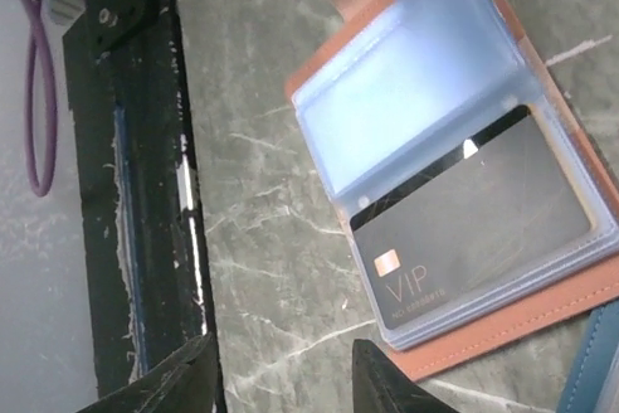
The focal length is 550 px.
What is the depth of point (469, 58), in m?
0.208
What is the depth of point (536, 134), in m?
0.192
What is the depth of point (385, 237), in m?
0.229
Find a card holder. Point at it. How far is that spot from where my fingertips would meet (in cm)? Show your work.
Where the fingertips would meet: at (280, 350), depth ≈ 14.9 cm
Card holder: at (430, 57), depth ≈ 21.8 cm
Ahead = object depth - fingertip depth = 21.8 - 14.9 = 6.9 cm
Right of the fingertips ≈ 5.8 cm
Down from the fingertips ≈ -10.9 cm
Total distance = sqrt(ahead^2 + right^2 + down^2) = sqrt(6.9^2 + 5.8^2 + (-10.9)^2) = 14.1 cm
